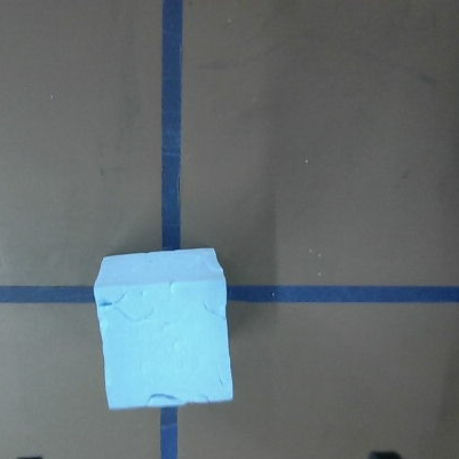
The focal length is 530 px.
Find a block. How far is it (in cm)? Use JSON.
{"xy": [159, 300], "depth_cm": 23.7}
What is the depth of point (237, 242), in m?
0.289
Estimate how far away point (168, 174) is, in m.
0.279
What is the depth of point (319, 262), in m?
0.293
